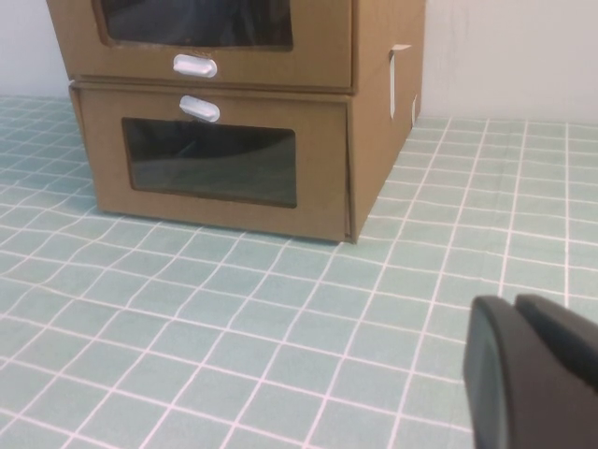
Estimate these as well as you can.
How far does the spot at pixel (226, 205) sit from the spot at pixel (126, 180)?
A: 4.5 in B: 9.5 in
A
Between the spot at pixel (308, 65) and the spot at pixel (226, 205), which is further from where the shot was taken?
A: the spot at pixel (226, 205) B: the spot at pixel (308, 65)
A
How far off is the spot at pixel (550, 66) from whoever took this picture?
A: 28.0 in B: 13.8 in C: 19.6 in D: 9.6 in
A
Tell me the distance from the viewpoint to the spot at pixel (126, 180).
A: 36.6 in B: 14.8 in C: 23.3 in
C
